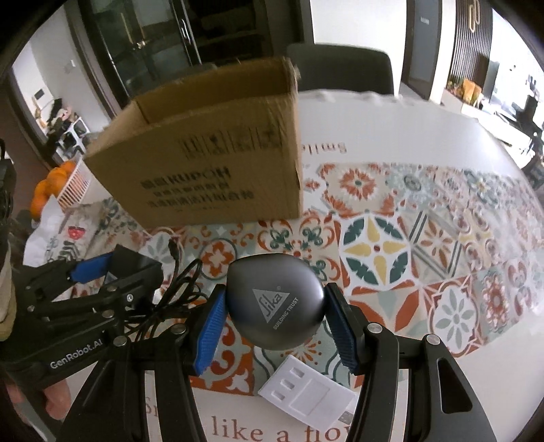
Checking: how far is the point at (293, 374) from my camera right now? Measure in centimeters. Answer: approximately 15.2 cm
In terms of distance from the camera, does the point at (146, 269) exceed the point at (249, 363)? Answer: nope
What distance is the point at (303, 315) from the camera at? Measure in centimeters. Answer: approximately 9.9 cm
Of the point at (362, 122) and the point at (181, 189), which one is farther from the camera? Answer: the point at (362, 122)
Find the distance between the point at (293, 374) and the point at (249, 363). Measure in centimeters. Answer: approximately 4.7 cm
